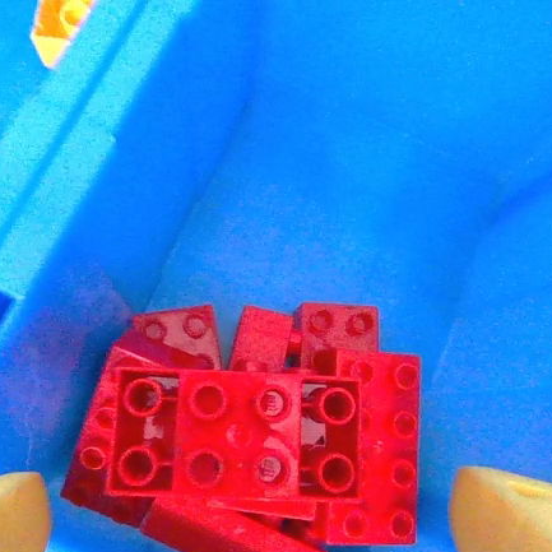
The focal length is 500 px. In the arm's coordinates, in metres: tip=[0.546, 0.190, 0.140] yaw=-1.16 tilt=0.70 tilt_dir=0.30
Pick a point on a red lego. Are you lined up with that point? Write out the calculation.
Red lego: pixel (241, 547)
Spot straight below the gripper: (240, 482)
Offset right in the picture: about 0.004 m
Offset up in the picture: about -0.026 m
Picture right, in the arm's axes = (cos(yaw), sin(yaw)) = (cos(-1.16), sin(-1.16)) = (0.399, -0.917)
Picture up, in the arm's axes = (-sin(yaw), cos(yaw)) = (0.917, 0.399)
Move = offset right * picture right + offset up * picture up = 0.004 * (0.399, -0.917) + (-0.026) * (0.917, 0.399) = (-0.022, -0.014) m
Target = tip + move = (0.546, 0.190) + (-0.022, -0.014) = (0.524, 0.176) m
Length of the move = sqrt((-0.022)^2 + (-0.014)^2) = 0.026 m
Lined up (within 0.02 m)? 0.026 >= 0.02, so no
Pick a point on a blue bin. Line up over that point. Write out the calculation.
Blue bin: pixel (435, 162)
Spot straight below the gripper: (240, 482)
Offset right in the picture: about 0.101 m
Offset up in the picture: about 0.135 m
Picture right, in the arm's axes = (cos(yaw), sin(yaw)) = (cos(-1.16), sin(-1.16)) = (0.399, -0.917)
Picture up, in the arm's axes = (-sin(yaw), cos(yaw)) = (0.917, 0.399)
Move = offset right * picture right + offset up * picture up = 0.101 * (0.399, -0.917) + 0.135 * (0.917, 0.399) = (0.164, -0.039) m
Target = tip + move = (0.546, 0.190) + (0.164, -0.039) = (0.710, 0.151) m
Length of the move = sqrt(0.164^2 + (-0.039)^2) = 0.169 m
Already lined up (within 0.02 m)? 0.169 >= 0.02, so no
